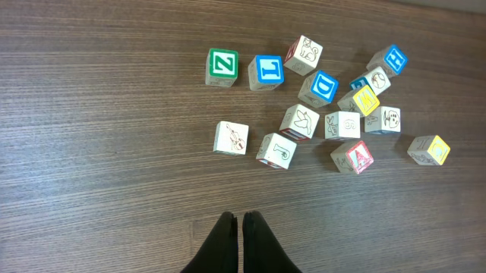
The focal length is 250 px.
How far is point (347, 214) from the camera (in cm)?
30.9
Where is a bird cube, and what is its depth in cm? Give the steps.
Pixel: (277, 148)
Edge pixels: (261, 145), (292, 157)
Apparent size = sqrt((292 - 261)**2 + (157 - 145)**2) = 33 px
Actual size ~ 3.5 cm
Distance from the camera = focal length * actual size / apparent size = 250 * 3.5 / 33 = 26.5 cm
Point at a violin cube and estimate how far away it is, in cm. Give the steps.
Pixel: (231, 132)
Edge pixels: (215, 136), (246, 141)
Apparent size = sqrt((246 - 215)**2 + (141 - 136)**2) = 31 px
Actual size ~ 3.2 cm
Distance from the camera = focal length * actual size / apparent size = 250 * 3.2 / 31 = 25.8 cm
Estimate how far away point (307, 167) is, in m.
0.302
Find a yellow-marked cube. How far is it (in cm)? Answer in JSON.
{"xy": [360, 101], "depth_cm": 29.3}
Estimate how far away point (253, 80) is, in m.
0.279
